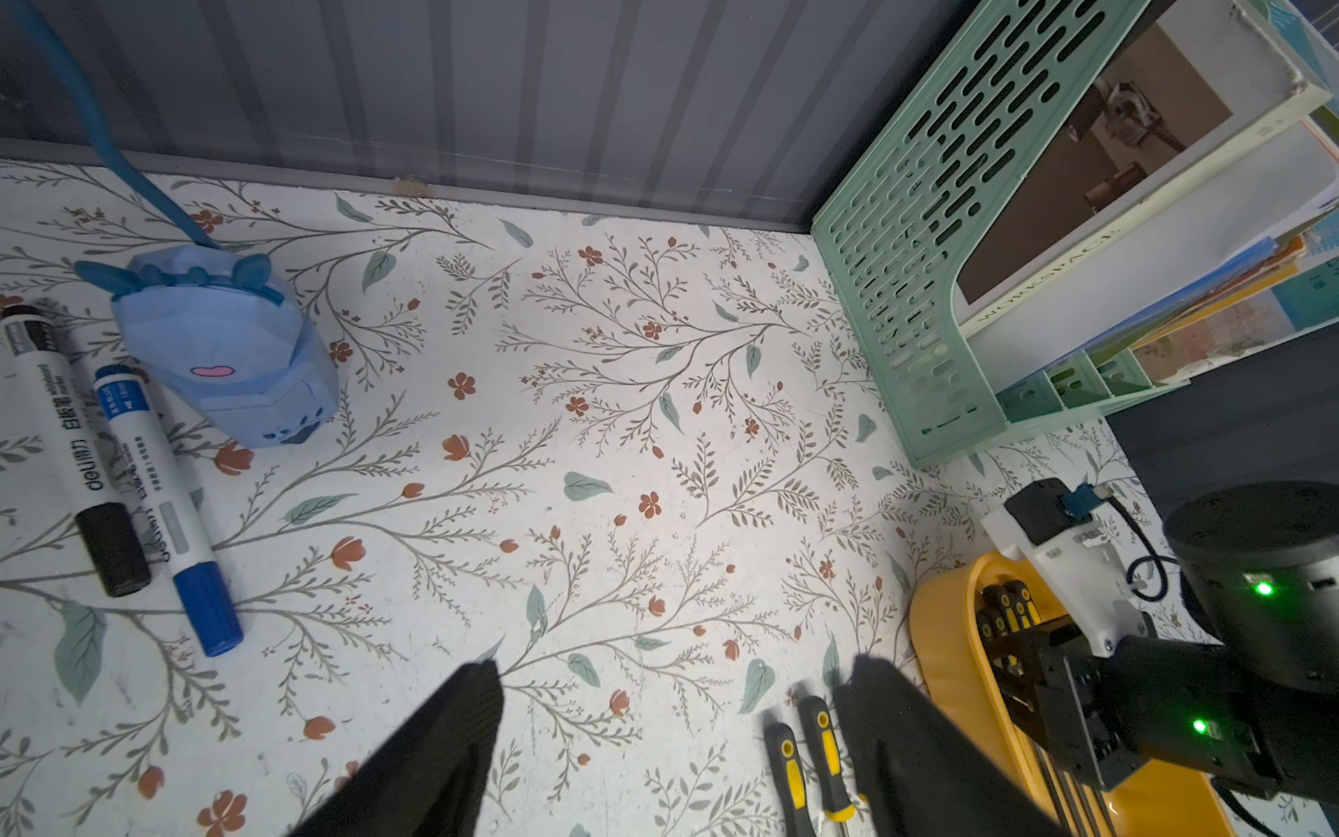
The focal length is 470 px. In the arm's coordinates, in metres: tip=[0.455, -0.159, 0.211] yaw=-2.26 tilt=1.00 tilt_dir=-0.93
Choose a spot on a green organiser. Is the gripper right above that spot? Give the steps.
Green organiser: at (918, 201)
Going straight down, the gripper lands at: (547, 683)
Offset right in the picture ≈ 0.239 m
Offset up in the picture ≈ 0.316 m
Picture right, in the arm's axes = (cos(yaw), sin(yaw)) = (cos(-2.26), sin(-2.26)) = (-0.636, -0.772)
Picture up, in the arm's axes = (-sin(yaw), cos(yaw)) = (0.772, -0.636)
Move = offset right × picture right + offset up × picture up = 0.239 × (-0.636, -0.772) + 0.316 × (0.772, -0.636) = (0.092, -0.385) m
New position = tip + move = (0.455, -0.159) + (0.092, -0.385) = (0.547, -0.544) m
Distance to move = √(0.092² + (-0.385)²) = 0.396 m
Lined up (within 0.02 m)? 0.396 ≥ 0.02, so no
